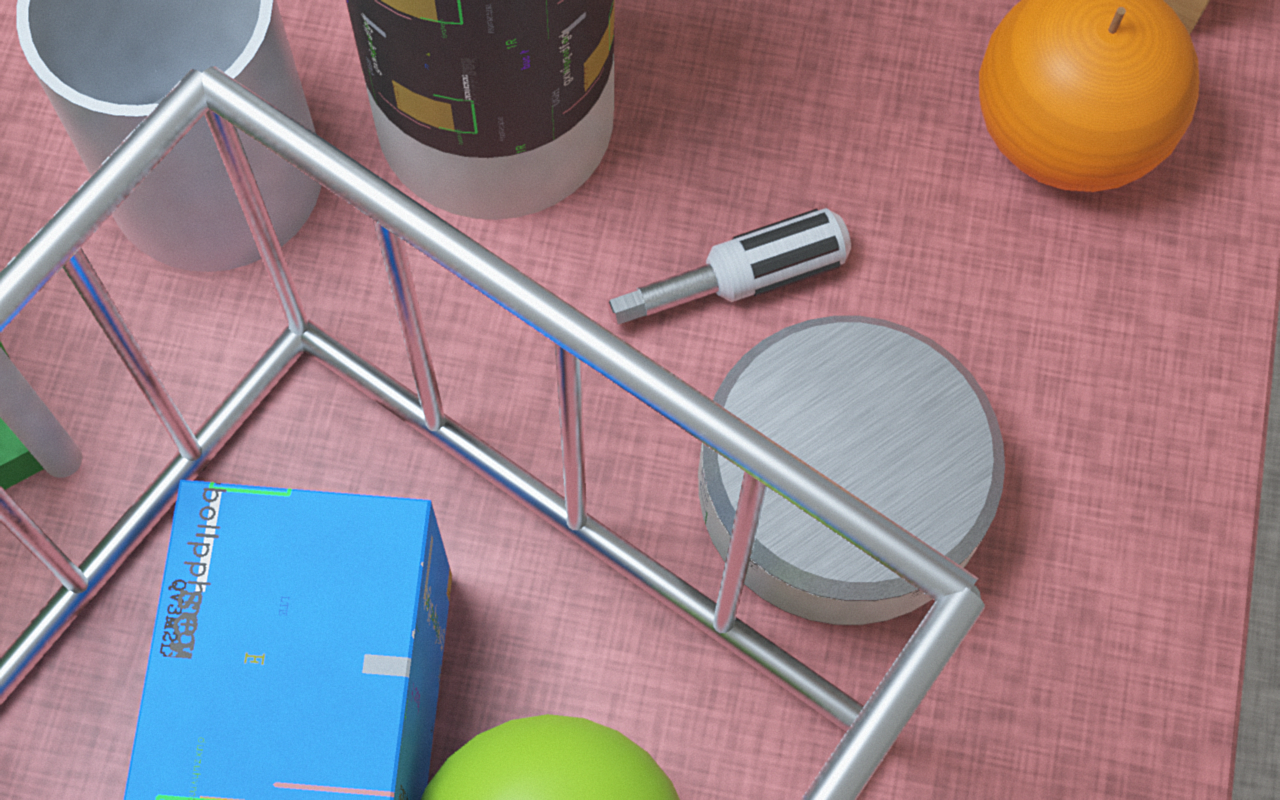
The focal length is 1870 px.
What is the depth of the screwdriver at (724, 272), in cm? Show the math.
Real size ~ 7.6 cm
Edge pixels: (609, 312), (847, 231)
Size in the image = sqrt((847 - 609)**2 + (312 - 231)**2) = 251 px
Depth = focal length * real size / size in the image = 1870 * 7.6 / 251 = 56.6 cm
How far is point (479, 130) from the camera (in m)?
0.530
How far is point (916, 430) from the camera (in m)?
0.522
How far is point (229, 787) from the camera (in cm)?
44.7
